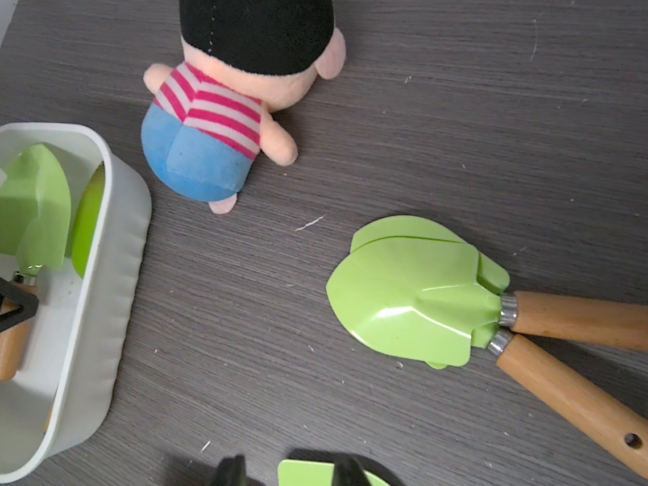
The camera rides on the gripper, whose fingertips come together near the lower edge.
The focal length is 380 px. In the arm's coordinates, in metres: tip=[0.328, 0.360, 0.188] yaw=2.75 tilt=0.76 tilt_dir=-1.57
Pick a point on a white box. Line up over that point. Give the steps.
White box: at (125, 269)
Spot straight below the gripper: (387, 401)
Error right in the image ≈ -0.196 m
Error up in the image ≈ 0.088 m
Image right, in the arm's axes = (cos(yaw), sin(yaw)) = (cos(2.75), sin(2.75)) = (-0.924, 0.382)
Image up, in the arm's axes = (-sin(yaw), cos(yaw)) = (-0.382, -0.924)
Move = error right × image right + error up × image up = -0.196 × (-0.924, 0.382) + 0.088 × (-0.382, -0.924) = (0.147, -0.156) m
New position = tip + move = (0.328, 0.360) + (0.147, -0.156) = (0.475, 0.204) m
Length of the move = √(0.147² + (-0.156)²) = 0.214 m
Lined up to begin with (within 0.02 m)? 0.214 ≥ 0.02, so no
